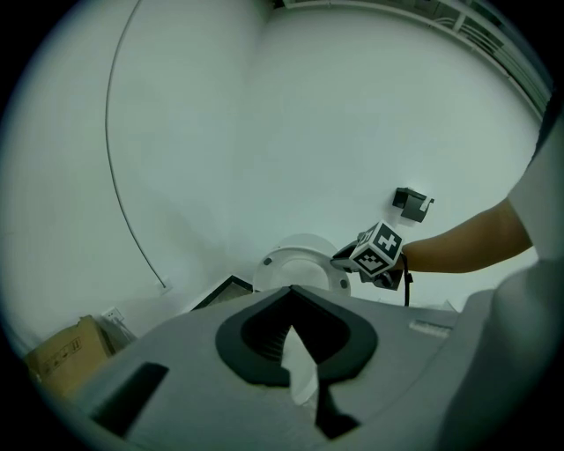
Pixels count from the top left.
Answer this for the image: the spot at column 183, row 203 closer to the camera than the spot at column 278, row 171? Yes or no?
Yes
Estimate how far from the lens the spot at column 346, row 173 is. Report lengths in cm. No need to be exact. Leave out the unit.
62
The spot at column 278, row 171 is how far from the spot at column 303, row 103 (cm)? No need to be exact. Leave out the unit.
41
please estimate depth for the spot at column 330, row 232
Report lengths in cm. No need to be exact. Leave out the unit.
74
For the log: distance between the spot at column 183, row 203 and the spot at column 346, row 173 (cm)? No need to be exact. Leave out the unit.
85
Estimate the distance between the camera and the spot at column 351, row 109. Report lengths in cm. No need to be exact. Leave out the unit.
50
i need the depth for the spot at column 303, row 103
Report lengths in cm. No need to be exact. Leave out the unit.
57
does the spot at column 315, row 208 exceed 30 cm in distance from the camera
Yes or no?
Yes
